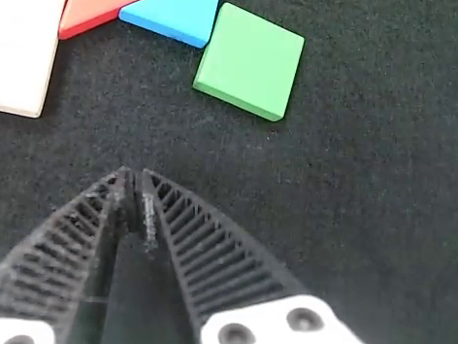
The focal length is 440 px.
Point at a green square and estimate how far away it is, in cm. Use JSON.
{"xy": [251, 56], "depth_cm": 16.8}
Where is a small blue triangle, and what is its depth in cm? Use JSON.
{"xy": [179, 13], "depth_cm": 16.6}
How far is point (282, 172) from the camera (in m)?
0.167
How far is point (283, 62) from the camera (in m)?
0.171
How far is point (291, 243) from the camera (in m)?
0.162
